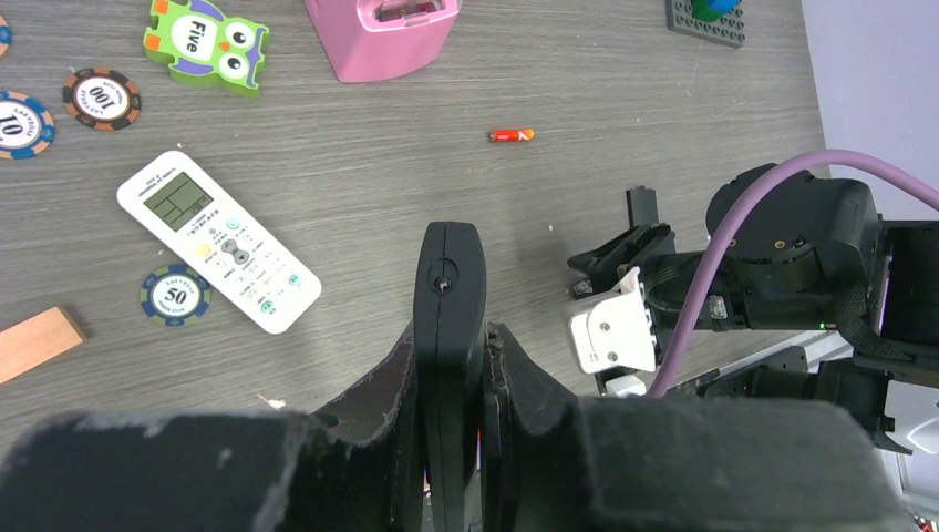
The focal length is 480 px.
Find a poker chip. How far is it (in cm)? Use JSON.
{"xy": [99, 91], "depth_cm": 29.8}
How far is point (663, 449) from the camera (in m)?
0.033
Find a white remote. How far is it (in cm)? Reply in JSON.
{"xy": [171, 196], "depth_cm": 29.9}
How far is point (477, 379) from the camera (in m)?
0.101
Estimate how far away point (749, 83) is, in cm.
61.4
